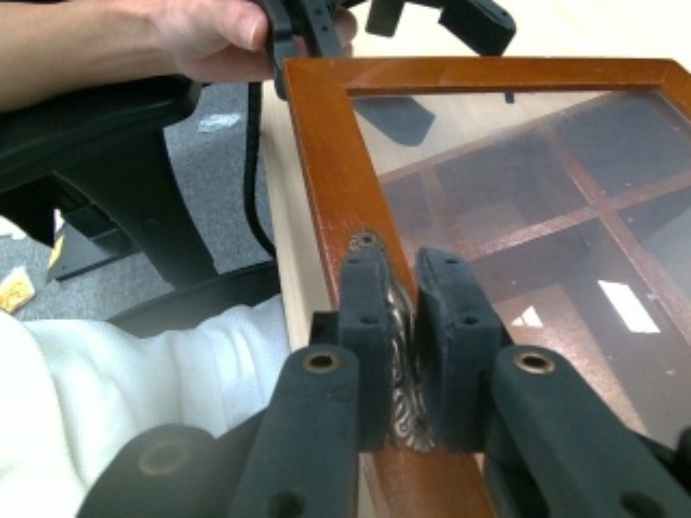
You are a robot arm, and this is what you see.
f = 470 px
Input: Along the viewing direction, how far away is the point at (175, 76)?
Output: 36.9 centimeters.
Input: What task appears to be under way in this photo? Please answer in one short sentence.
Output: The gripper appears to be grasping an ornate handle, perhaps to open the panel to which it is attached.
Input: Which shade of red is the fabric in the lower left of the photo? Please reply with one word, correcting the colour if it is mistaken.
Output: White.
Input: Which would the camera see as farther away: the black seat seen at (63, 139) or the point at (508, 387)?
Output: The black seat seen at (63, 139).
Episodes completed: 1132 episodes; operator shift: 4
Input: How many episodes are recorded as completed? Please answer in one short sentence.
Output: The record shows 1132 episodes completed.
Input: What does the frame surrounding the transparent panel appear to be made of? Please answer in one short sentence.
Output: The frame appears to be made of wood.
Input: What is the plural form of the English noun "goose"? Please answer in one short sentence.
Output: The plural form of "goose" is "geese".
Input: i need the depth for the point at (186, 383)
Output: 35.3 centimeters.
